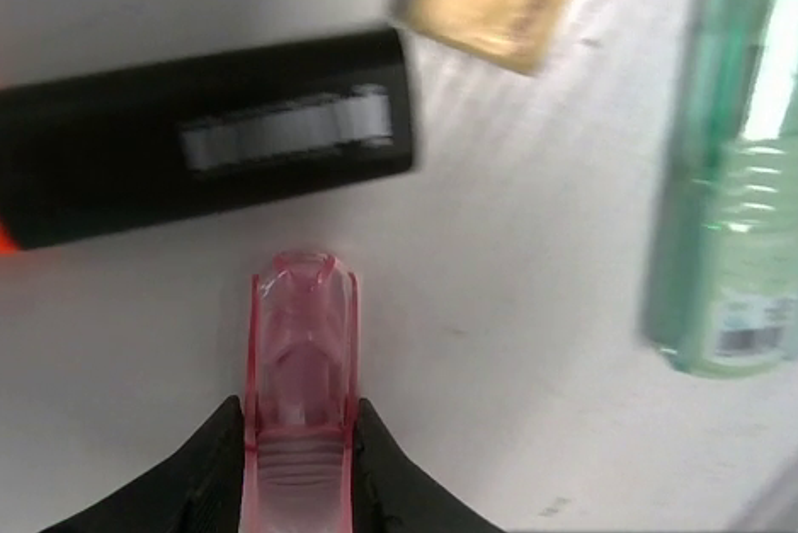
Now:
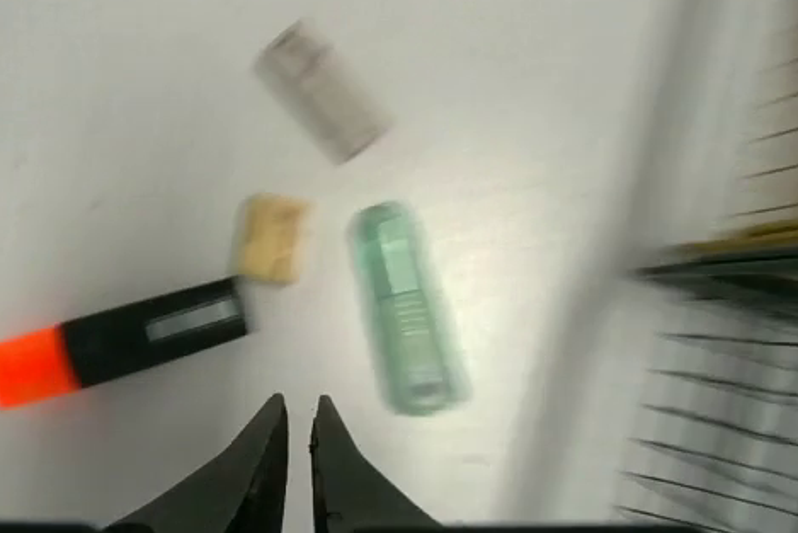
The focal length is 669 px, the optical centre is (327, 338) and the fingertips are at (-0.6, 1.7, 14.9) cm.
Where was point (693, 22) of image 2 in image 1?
out of view
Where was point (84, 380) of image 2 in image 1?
[27, 237]
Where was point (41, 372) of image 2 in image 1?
out of view
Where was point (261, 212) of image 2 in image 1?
out of view
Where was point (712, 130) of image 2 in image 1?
out of view
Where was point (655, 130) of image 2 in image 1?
out of view
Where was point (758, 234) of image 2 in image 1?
out of view
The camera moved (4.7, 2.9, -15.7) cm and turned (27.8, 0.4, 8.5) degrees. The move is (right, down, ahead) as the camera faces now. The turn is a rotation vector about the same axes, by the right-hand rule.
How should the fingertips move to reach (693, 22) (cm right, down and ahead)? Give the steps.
Match in image 1: out of view, so can't triangulate
Depth ≈ 27.9 cm
Right of the camera ≈ 15.5 cm
Down from the camera ≈ -13.4 cm
From the fingertips = (right, down, depth) - fingertips = (15.5, -13.4, 27.9) - (-0.6, 1.7, 14.9) = (16.1, -15.1, 13.0) cm
If I closed now, would that point be between the fingertips? no
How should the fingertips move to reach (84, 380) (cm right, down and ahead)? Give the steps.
Match in image 1: (27, 237)
Lens distortion: small
Corrected for the turn = (27, 237) rotated by (-27.8, -0.4, -8.5) degrees = (15, 621)
Parallax in y = 621 - 380 = 241 px
Pixels from centre = 621 - 338 = 283 px
Depth = (focal length · move down - pixels from centre · move ahead) / parallax = (669 · 2.9 - 283 · (-15.7)) / 241 = (1940.1 - (-4443.1)) / 241 = 6383.2 / 241 = 26.5 cm
Right of the camera = (x - centre x) · depth / focal length = (84 - 327) · 26.5 / 669 = -9.6 cm
Down from the camera = (y - centre y) · depth / focal length = (380 - 338) · 26.5 / 669 = 1.7 cm
From the fingertips = (right, down, depth) - fingertips = (-9.6, 1.7, 26.5) - (-0.6, 1.7, 14.9) = (-9.0, 0.0, 11.6) cm
If I closed now, would that point be between the fingertips? no
